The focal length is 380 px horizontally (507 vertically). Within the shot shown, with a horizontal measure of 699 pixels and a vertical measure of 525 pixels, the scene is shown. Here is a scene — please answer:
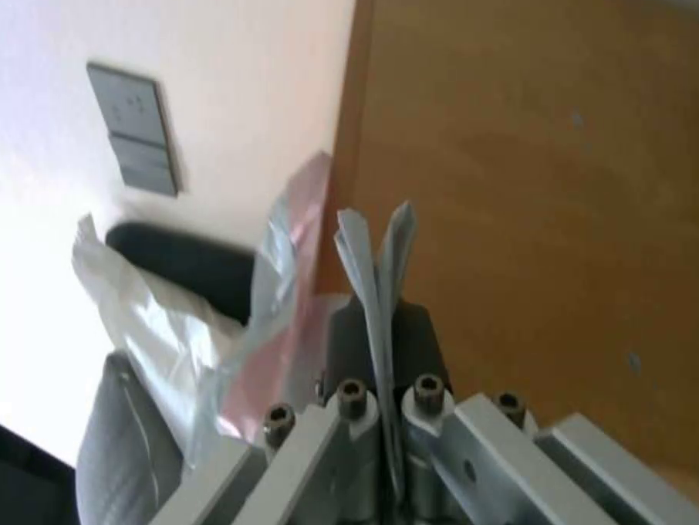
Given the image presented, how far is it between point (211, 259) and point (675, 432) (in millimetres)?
663

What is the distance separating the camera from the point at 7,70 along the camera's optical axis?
19.72 inches

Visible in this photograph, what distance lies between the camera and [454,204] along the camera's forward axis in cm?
19.6

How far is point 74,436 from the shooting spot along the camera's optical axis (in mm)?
1931

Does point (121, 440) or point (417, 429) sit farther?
point (121, 440)

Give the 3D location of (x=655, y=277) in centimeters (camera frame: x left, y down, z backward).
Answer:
(-16.8, 0.6, -20.6)

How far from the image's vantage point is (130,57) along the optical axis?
1.524 ft

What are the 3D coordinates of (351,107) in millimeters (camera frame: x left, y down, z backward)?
(-1, -65, -208)

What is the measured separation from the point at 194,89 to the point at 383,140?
14.77 inches

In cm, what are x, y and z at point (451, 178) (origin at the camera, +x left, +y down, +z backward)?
(-5.5, -3.4, -20.3)

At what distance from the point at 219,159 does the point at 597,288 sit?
0.503 metres

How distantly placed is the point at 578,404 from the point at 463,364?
0.054m

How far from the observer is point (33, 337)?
3.819 feet

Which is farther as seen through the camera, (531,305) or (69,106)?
(69,106)

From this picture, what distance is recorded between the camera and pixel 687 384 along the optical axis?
183 millimetres

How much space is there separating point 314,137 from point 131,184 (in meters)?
0.327

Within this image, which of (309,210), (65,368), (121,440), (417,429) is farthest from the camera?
(65,368)

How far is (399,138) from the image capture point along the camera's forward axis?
20.7 centimetres

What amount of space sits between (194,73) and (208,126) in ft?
0.210

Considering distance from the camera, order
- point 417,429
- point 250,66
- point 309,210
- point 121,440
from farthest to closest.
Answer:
point 121,440, point 250,66, point 309,210, point 417,429

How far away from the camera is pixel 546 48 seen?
27.6 centimetres

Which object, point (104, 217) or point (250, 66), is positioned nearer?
point (250, 66)

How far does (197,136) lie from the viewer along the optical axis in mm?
536
